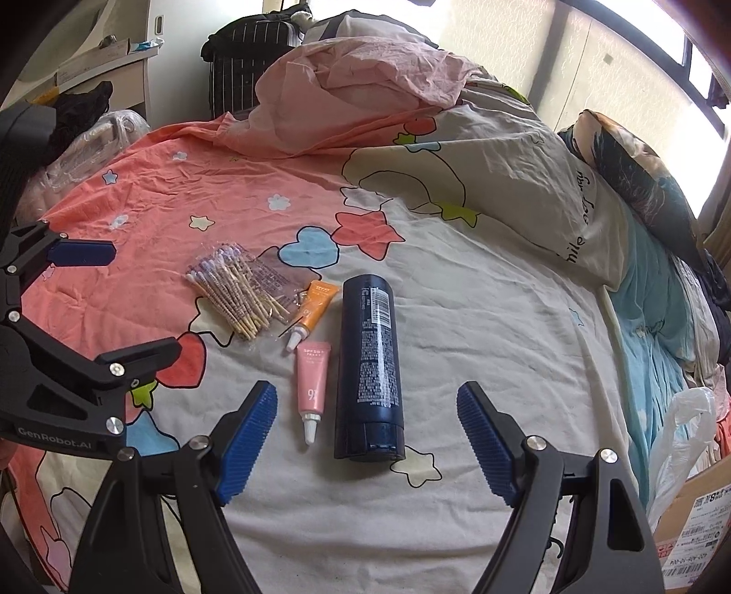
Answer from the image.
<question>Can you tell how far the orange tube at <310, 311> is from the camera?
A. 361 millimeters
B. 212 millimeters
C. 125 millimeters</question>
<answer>B. 212 millimeters</answer>
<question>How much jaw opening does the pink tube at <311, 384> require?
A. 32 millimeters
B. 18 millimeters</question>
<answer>B. 18 millimeters</answer>
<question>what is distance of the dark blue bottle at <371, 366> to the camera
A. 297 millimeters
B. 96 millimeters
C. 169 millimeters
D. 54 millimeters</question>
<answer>C. 169 millimeters</answer>
